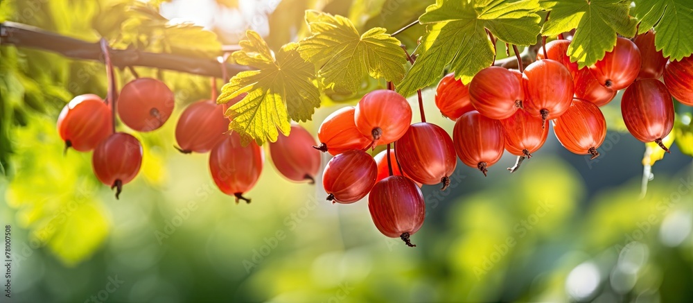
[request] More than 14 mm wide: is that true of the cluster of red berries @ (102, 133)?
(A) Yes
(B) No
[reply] A
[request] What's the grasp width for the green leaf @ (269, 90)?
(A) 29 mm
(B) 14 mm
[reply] A
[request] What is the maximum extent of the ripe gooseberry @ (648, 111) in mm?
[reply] 21 mm.
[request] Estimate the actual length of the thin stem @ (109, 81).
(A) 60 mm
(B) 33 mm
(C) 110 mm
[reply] B
